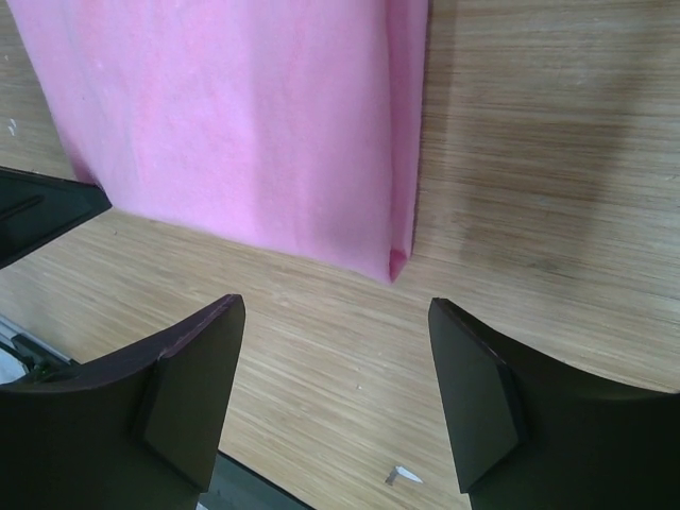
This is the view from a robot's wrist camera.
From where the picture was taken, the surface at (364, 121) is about 14.9 cm away.
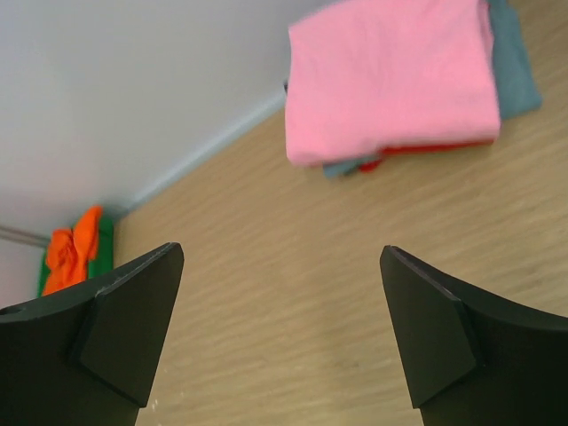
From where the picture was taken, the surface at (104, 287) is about 9.5 cm away.
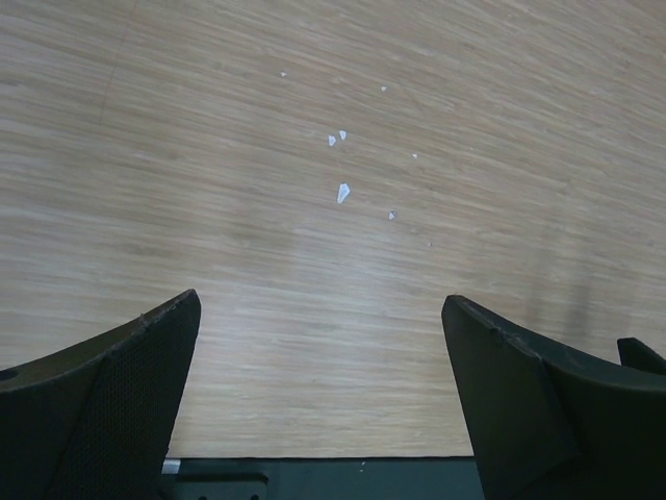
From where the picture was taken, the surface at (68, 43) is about 25.5 cm away.
